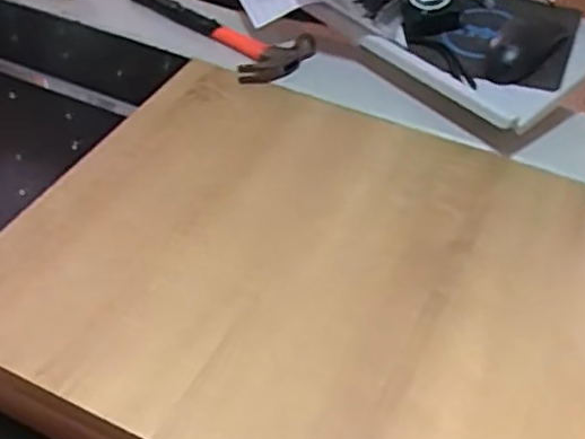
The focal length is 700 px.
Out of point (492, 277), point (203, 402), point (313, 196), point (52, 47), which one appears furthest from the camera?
point (52, 47)

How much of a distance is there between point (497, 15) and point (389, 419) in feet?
1.725

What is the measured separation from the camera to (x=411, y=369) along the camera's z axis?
1.882 ft

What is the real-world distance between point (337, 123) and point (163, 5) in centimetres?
30.9

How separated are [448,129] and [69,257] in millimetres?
414

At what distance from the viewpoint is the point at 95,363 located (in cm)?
56.6

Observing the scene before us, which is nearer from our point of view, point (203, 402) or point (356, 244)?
point (203, 402)

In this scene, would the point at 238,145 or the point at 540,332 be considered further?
the point at 238,145

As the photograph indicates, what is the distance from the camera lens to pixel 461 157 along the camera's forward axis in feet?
2.470

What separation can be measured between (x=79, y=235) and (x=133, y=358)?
144 millimetres

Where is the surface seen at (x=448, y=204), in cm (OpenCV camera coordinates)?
(15.7, -1.5, 70.3)

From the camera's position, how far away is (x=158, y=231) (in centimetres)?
66.6

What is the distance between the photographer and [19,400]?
602mm

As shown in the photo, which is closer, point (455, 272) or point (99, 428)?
point (99, 428)

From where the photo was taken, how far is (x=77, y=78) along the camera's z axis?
1092 millimetres

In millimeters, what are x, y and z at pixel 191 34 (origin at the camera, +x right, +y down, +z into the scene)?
(-130, -239, 921)

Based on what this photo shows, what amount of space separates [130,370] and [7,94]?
23.79 inches

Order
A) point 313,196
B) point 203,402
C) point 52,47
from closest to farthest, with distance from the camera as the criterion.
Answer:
1. point 203,402
2. point 313,196
3. point 52,47

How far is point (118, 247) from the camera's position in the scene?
647 millimetres

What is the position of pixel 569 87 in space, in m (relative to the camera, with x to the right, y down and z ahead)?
(0.298, -0.142, 0.754)

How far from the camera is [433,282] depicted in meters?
0.632

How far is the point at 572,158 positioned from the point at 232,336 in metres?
0.450

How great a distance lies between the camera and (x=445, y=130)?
0.766 meters
